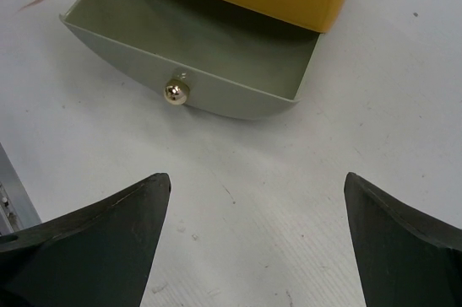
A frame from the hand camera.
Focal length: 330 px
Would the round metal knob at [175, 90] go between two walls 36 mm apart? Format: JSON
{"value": true}
